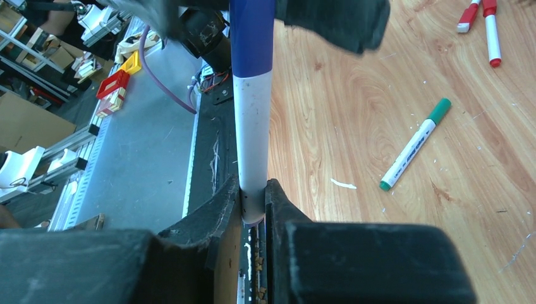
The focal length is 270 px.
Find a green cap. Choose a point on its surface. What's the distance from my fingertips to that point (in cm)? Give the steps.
Where the fingertips would meet: pixel (254, 183), depth ≈ 14.9 cm
Green cap: pixel (438, 113), depth ≈ 29.7 cm
Forward = object depth − fingertip depth = 29.7 − 14.9 = 14.8 cm
Right of the fingertips ≈ 19.7 cm
Down from the fingertips ≈ -5.8 cm
Total distance = √(forward² + right² + down²) = √(14.8² + 19.7² + (-5.8)²) = 25.3 cm
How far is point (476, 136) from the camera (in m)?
0.27
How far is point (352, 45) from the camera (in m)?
0.09
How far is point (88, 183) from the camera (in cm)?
65.6
